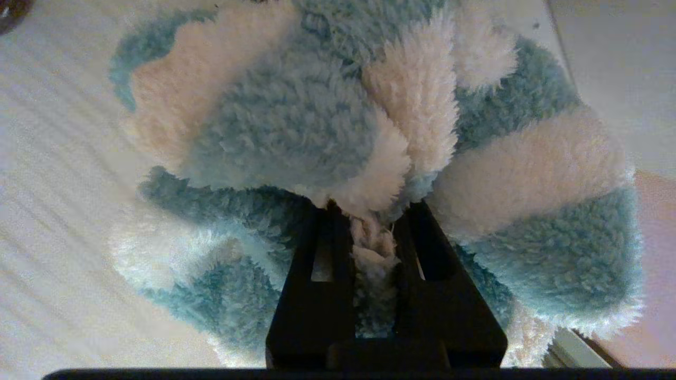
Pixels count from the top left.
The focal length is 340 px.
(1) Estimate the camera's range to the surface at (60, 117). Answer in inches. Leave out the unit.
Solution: 7.4
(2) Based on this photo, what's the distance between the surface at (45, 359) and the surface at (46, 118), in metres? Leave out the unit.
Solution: 0.177
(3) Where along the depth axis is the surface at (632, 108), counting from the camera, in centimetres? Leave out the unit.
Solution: 18.5
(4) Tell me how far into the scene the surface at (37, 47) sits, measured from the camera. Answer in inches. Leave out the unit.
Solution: 6.9
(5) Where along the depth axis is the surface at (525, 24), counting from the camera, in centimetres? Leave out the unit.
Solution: 20.1
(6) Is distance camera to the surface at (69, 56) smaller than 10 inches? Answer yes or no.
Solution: yes
